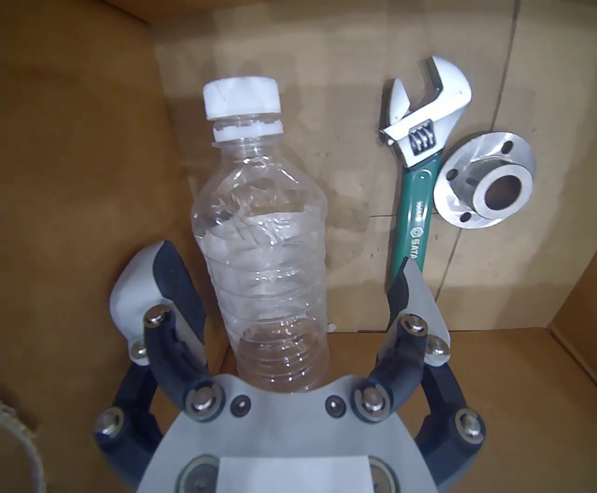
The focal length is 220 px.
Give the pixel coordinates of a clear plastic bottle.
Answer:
(260, 262)

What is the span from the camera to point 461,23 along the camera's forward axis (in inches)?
4.92

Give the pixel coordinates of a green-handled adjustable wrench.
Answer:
(420, 154)

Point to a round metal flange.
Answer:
(484,181)
